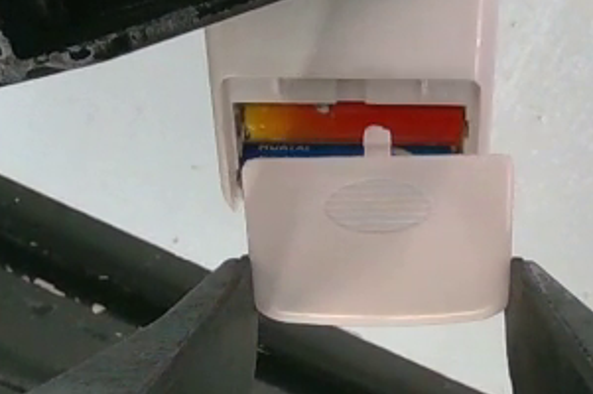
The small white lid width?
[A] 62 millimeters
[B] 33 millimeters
B

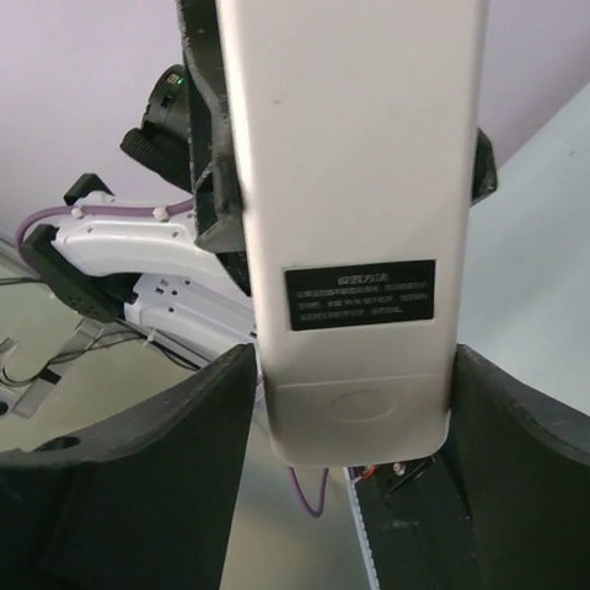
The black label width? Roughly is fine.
15 millimeters

